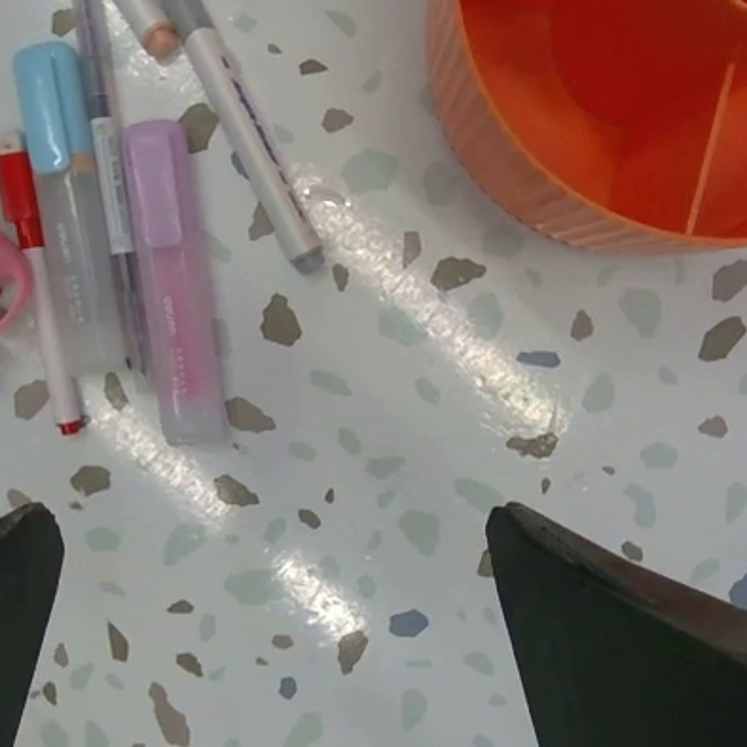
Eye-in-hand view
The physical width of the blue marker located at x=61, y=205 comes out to 2 centimeters.
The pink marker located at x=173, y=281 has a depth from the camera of 27 centimeters.
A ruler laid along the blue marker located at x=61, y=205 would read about 12 centimeters.
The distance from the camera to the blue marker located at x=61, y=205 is 27 centimeters.
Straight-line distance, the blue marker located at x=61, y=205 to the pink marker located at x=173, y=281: 5 centimeters.
